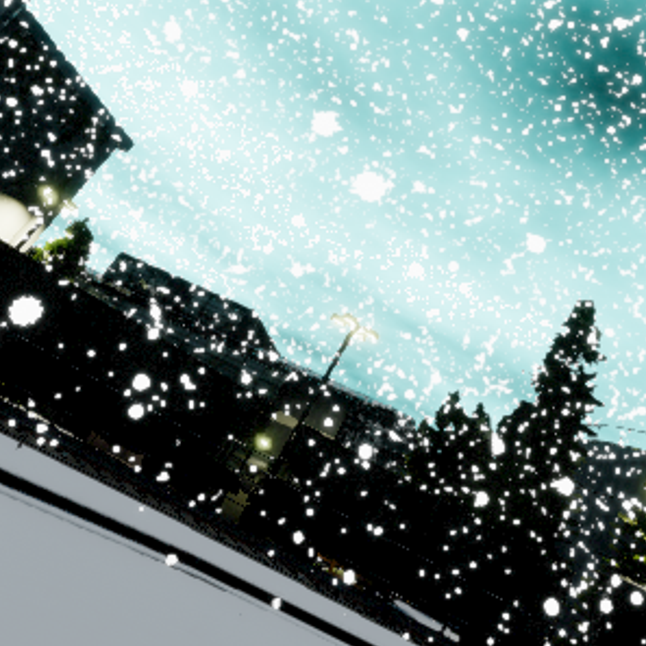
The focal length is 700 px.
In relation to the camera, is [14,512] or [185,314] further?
[185,314]

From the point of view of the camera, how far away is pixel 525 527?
37.3 meters

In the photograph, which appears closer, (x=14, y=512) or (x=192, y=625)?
(x=192, y=625)

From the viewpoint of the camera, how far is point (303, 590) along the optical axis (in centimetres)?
1929

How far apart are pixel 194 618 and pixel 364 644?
6.60 meters

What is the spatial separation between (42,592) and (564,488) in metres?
4.94

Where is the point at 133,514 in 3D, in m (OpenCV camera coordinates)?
(-3.49, 3.57, 15.71)

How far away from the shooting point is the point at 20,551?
8842 mm

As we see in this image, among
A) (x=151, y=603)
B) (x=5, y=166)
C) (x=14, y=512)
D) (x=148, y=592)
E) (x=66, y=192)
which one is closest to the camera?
(x=151, y=603)

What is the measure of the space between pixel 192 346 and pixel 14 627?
1412 inches

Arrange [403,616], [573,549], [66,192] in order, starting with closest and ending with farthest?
[403,616], [573,549], [66,192]

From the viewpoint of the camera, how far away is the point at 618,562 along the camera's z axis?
3451 centimetres

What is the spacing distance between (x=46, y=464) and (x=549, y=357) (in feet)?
102

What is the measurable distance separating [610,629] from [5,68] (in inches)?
1510

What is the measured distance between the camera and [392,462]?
4881 centimetres

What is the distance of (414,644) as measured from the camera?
68.9ft

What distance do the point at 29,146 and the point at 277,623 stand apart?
35.2 metres

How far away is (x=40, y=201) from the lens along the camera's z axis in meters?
43.7

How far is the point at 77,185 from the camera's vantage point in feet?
147

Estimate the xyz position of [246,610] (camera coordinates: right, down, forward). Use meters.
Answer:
(-1.07, 4.68, 13.36)

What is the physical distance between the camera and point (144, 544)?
13784mm

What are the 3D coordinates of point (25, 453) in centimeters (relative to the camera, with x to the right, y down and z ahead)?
(-576, 239, 1628)
